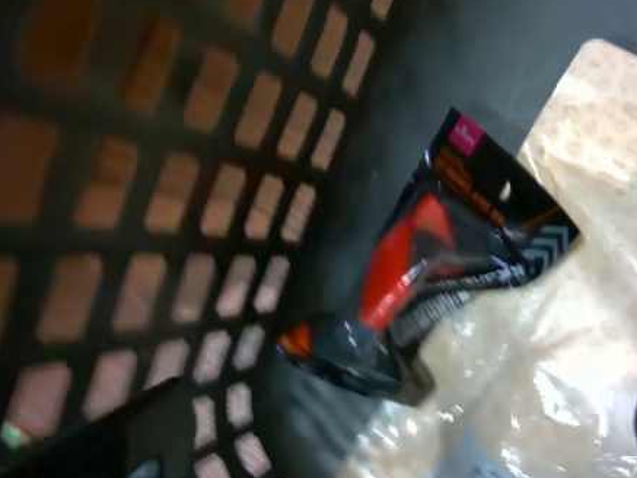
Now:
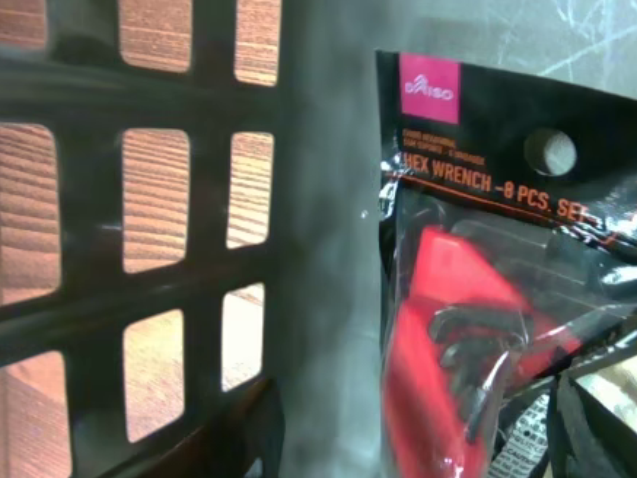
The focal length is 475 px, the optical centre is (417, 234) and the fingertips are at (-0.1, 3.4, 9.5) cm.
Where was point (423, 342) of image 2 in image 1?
[405, 240]
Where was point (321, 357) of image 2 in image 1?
[327, 249]
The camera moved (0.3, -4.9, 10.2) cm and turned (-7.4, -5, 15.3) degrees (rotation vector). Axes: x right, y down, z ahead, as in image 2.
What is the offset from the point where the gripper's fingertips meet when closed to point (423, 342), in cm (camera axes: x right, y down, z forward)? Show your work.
Match in image 1: (405, 240)
Lens distortion: small
Without the rotation = (405, 240) rotated by (7.4, 5, -15.3) degrees = (440, 176)
Disparity in y = 176 − 342 = -166 px
Pixels from centre = 176 − 234 = -58 px
Depth = (focal length × move down − pixels from centre × move ahead) / disparity = (475 × (-4.9) − (-58) × 10.2) / (-166) = (-2327.5 − (-591.6)) / (-166) = -1735.9 / (-166) = 10.5 cm
Right of the camera = (x − centre x) × depth / focal length = (423 − 417) × 10.5 / 475 = 0.1 cm
Down from the camera = (y − centre y) × depth / focal length = (342 − 234) × 10.5 / 475 = 2.4 cm
Offset = (right, down, depth) − fingertips = (0.1, 2.4, 10.5) − (-0.1, 3.4, 9.5) = (0.2, -1.0, 1.0) cm
Would closing now pinch that exact spot? maybe
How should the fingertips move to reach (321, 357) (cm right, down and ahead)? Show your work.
Match in image 1: (327, 249)
Lens distortion: small
Without the rotation = (327, 249) rotated by (7.4, 5, -15.3) degrees = (368, 206)
Disparity in y = 206 − 357 = -151 px
Pixels from centre = 206 − 234 = -28 px
Depth = (focal length × move down − pixels from centre × move ahead) / disparity = (475 × (-4.9) − (-28) × 10.2) / (-151) = (-2327.5 − (-285.6)) / (-151) = -2041.9 / (-151) = 13.5 cm
Right of the camera = (x − centre x) × depth / focal length = (321 − 417) × 13.5 / 475 = -2.7 cm
Down from the camera = (y − centre y) × depth / focal length = (357 − 234) × 13.5 / 475 = 3.5 cm
Offset = (right, down, depth) − fingertips = (-2.7, 3.5, 13.5) − (-0.1, 3.4, 9.5) = (-2.6, 0.1, 4.0) cm
Would closing now pinch that exact spot? no
